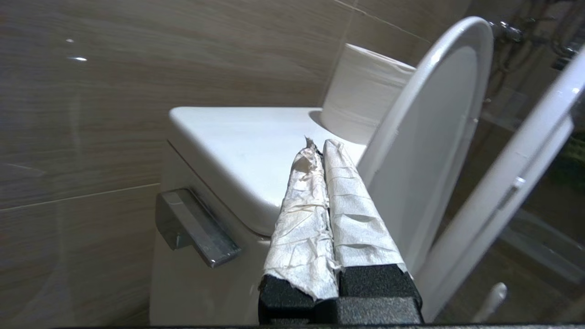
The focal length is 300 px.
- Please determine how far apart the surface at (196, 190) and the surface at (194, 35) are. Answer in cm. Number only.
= 20.9
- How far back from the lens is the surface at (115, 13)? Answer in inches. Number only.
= 11.2
